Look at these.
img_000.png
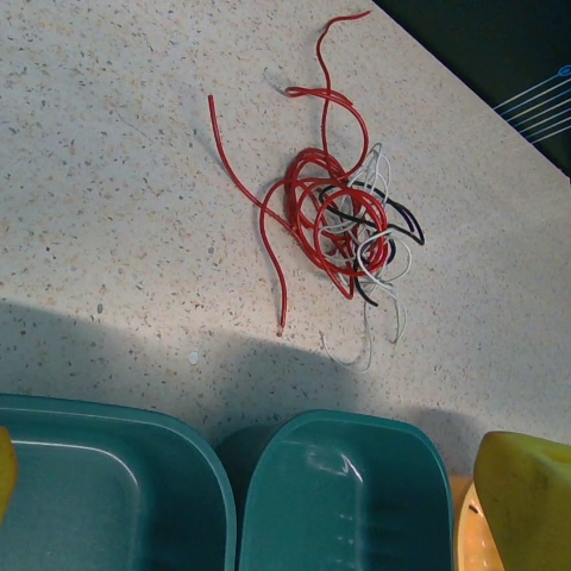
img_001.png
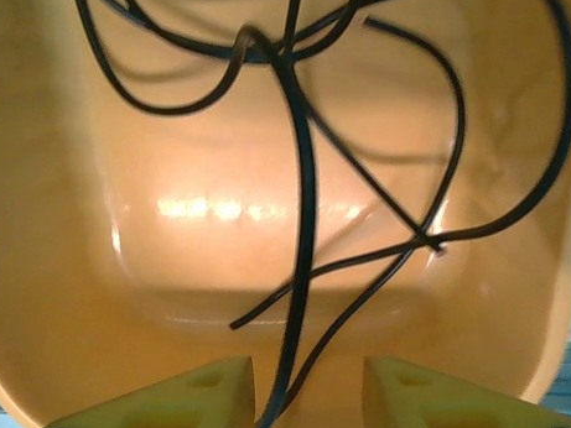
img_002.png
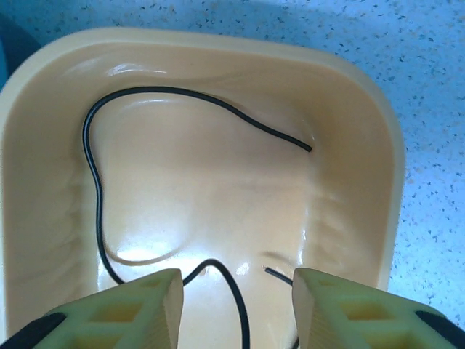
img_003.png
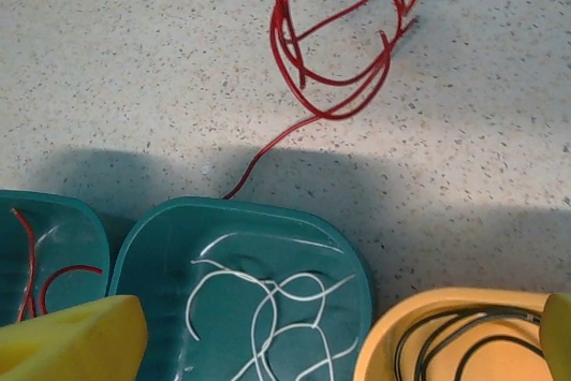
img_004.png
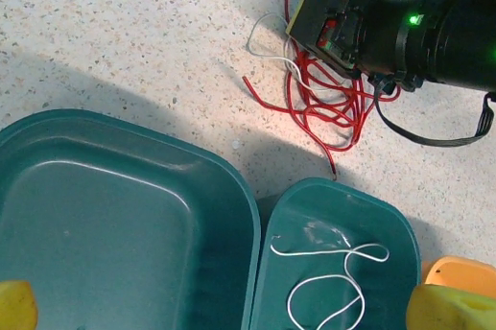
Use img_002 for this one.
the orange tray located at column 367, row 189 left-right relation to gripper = right
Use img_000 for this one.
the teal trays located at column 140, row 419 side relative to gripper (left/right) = left
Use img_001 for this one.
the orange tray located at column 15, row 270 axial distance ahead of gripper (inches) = 2
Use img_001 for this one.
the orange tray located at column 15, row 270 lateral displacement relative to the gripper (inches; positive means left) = +3
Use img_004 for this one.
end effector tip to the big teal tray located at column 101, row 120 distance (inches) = 5
